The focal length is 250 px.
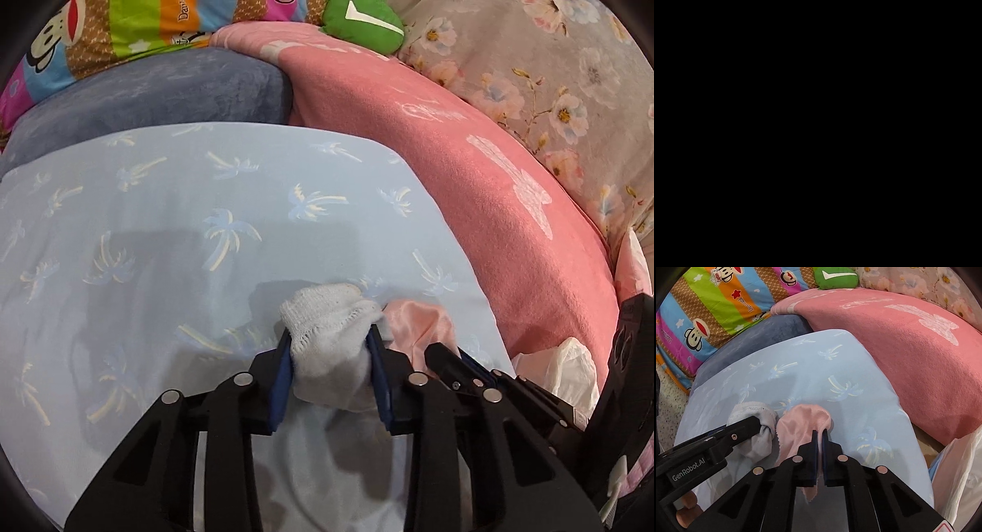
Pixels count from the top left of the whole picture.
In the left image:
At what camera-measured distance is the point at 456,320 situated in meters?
0.186

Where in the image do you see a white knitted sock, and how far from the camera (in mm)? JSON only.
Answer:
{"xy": [327, 327], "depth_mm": 102}

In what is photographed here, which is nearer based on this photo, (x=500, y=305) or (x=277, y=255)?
(x=277, y=255)

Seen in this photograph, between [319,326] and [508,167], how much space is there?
0.474 meters

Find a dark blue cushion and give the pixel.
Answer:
(142, 98)

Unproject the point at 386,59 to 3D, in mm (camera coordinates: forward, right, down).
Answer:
(611, 180, -695)

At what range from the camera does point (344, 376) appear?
3.80 inches

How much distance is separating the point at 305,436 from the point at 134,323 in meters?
0.115

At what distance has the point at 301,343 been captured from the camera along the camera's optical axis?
0.099 m

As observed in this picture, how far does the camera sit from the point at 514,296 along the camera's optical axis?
0.305 m

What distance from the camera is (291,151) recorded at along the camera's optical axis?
23.4cm

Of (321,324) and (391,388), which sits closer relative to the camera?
(391,388)

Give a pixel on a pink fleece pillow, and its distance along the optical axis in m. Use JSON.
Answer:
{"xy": [469, 172], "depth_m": 0.291}

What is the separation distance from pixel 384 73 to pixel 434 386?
0.616 m

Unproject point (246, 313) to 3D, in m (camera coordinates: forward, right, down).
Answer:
(0.138, -0.050, 0.026)

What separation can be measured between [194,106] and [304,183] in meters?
0.352

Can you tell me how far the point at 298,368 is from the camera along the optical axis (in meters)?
0.098

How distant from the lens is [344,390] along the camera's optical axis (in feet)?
0.325

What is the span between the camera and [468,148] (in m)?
0.302

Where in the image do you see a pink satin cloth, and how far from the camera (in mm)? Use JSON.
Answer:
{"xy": [413, 323], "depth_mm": 152}

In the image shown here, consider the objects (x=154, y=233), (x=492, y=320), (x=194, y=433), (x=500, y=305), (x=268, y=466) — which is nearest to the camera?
(x=194, y=433)

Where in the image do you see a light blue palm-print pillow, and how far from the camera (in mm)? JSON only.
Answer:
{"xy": [204, 213], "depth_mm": 163}
